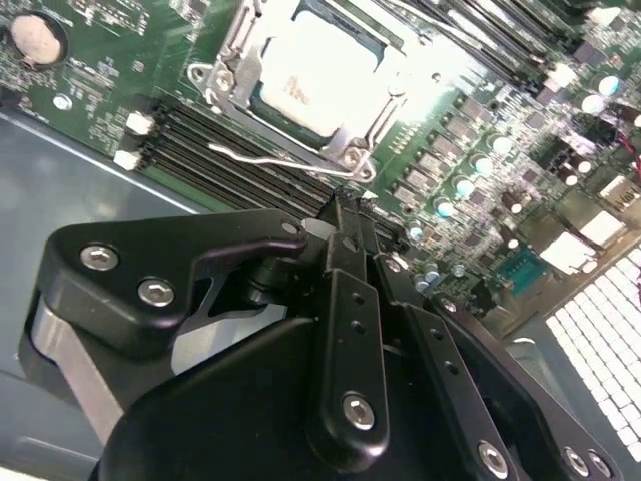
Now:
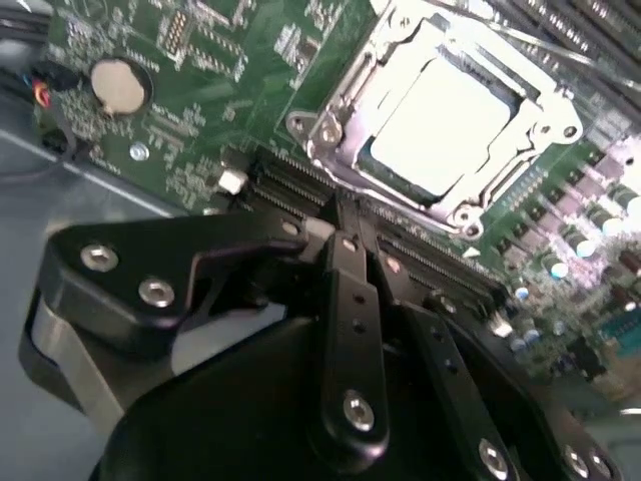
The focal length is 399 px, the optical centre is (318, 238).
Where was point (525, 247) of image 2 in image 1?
[413, 187]
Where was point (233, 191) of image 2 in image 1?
[141, 133]
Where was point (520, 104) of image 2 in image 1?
[384, 51]
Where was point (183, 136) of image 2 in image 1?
[101, 87]
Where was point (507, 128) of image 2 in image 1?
[376, 73]
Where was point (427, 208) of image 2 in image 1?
[319, 152]
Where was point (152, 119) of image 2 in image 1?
[72, 72]
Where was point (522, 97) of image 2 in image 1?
[386, 45]
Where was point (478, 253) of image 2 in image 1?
[374, 196]
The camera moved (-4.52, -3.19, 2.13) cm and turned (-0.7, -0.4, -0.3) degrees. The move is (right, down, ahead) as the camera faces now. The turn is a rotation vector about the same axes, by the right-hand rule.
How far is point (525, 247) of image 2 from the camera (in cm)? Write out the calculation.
In image 1: (413, 187)
Lens distortion: small
Without the rotation = (413, 187) rotated by (0.7, 0.4, 0.3) degrees = (416, 182)
Disparity in x = 416 - 525 = -109 px
Pixels from centre = 416 - 318 = 98 px
Depth = (focal length * move right - pixels from centre * move ahead) / disparity = (399 * (-4.52) - 98 * 2.13) / (-109) = (-1803.48 - 208.74) / (-109) = -2012.22 / (-109) = 18.5 cm
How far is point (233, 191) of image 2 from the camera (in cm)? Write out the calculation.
In image 1: (141, 133)
Lens distortion: small
Without the rotation = (141, 133) rotated by (0.7, 0.4, 0.3) degrees = (144, 127)
Disparity in x = 144 - 233 = -89 px
Pixels from centre = 144 - 318 = -174 px
Depth = (focal length * move right - pixels from centre * move ahead) / disparity = (399 * (-4.52) - (-174) * 2.13) / (-89) = (-1803.48 - (-370.62)) / (-89) = -1432.86 / (-89) = 16.1 cm
